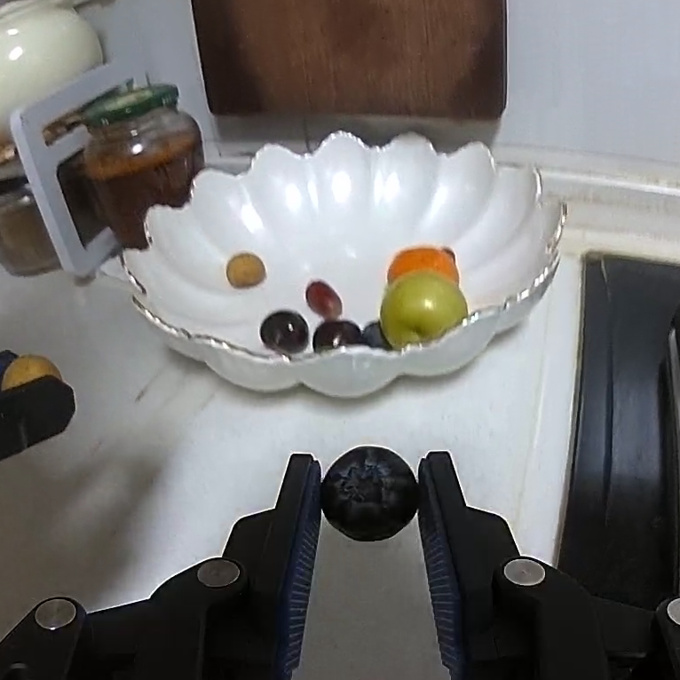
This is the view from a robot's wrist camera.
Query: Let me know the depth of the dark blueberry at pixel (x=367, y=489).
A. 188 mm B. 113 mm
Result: B. 113 mm
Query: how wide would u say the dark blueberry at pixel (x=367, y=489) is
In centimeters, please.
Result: 2.1 cm
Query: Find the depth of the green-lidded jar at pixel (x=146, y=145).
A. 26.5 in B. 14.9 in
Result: B. 14.9 in
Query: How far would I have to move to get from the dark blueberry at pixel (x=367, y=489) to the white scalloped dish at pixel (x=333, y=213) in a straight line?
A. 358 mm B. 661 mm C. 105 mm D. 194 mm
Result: A. 358 mm
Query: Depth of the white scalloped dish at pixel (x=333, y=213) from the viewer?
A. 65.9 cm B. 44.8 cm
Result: B. 44.8 cm
